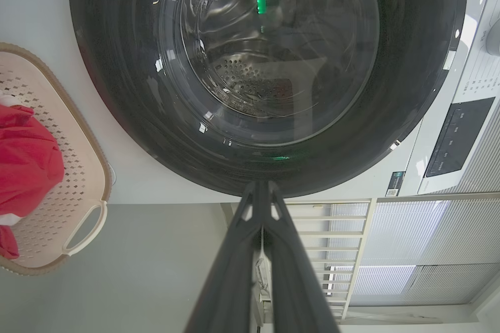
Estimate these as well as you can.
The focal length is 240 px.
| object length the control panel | 15.1 cm |
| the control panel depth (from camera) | 42.1 cm |
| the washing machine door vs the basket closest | The washing machine door |
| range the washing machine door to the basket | 41.3 cm |
